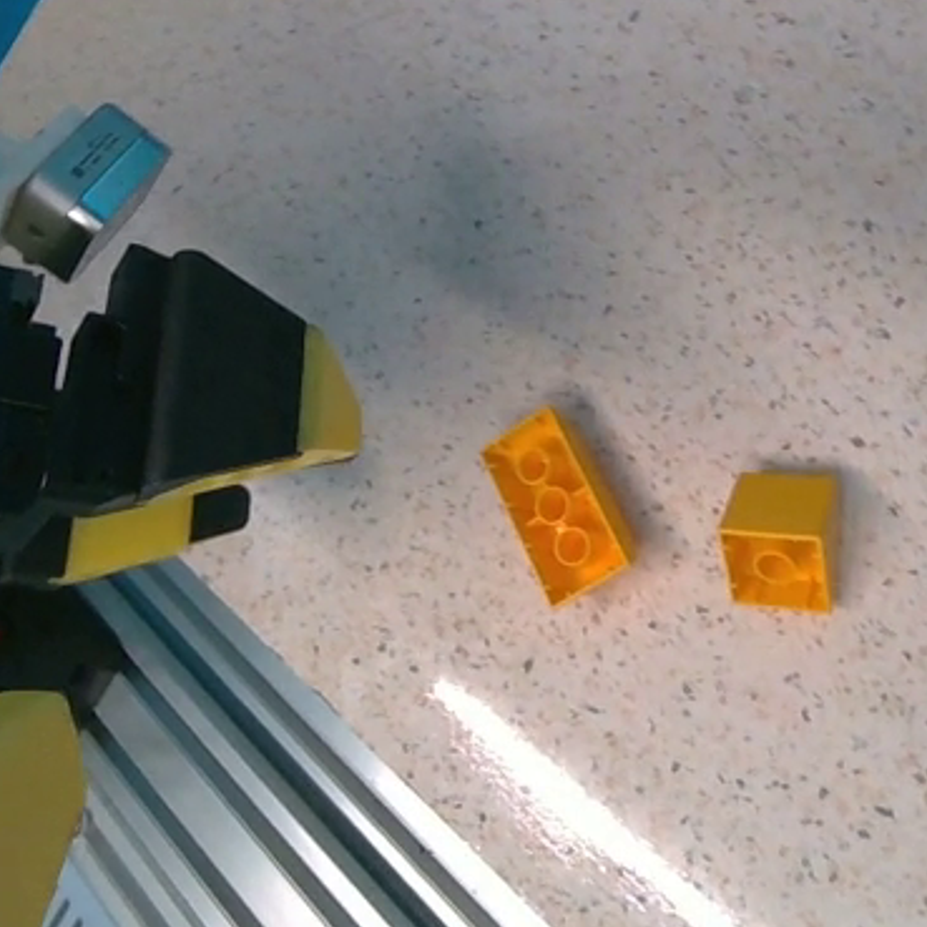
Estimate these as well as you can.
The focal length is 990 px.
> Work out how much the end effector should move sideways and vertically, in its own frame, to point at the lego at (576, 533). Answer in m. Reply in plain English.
The alignment correction needed for the lego at (576, 533) in the end effector's frame is 0.007 m to the right and 0.122 m down.
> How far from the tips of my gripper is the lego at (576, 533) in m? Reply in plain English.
The fingertips are 0.239 m from the lego at (576, 533).
